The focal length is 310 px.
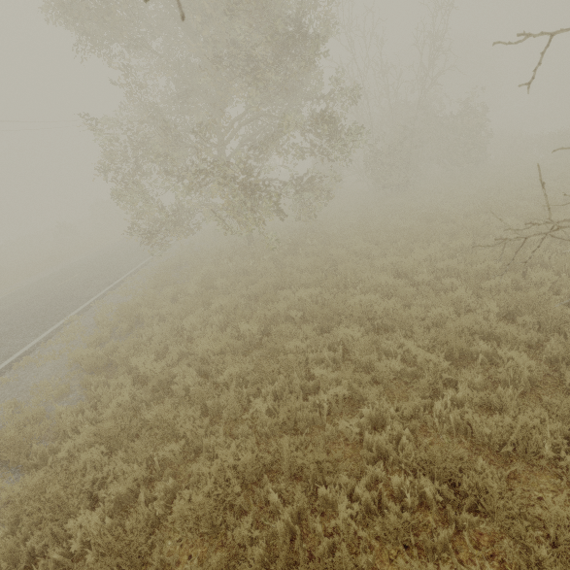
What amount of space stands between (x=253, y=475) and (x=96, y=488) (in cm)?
237

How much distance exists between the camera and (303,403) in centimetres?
528

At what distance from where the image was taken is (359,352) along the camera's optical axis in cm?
595

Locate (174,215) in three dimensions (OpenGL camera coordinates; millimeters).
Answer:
(-5037, 3170, -14037)

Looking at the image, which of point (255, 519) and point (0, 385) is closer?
point (255, 519)

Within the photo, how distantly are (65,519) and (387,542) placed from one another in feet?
13.8

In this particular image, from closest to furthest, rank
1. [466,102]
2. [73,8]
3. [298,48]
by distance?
[73,8], [298,48], [466,102]

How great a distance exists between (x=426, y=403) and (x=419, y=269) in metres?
4.80

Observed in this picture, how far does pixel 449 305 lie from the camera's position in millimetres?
6555

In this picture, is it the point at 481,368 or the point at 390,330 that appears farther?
the point at 390,330

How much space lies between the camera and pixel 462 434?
4.48m

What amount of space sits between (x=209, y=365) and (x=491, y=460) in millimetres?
5095

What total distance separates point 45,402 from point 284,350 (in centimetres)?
547

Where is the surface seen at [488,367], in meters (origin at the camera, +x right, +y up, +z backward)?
(3.60, -1.46, -5.55)

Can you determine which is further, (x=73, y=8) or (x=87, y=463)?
(x=73, y=8)

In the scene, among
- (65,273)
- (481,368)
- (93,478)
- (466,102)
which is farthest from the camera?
(466,102)

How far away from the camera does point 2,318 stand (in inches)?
482

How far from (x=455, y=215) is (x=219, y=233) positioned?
1325 centimetres

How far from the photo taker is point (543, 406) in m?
4.54

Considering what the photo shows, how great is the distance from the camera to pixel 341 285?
8926 mm

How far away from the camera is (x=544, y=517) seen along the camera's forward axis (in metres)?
3.42
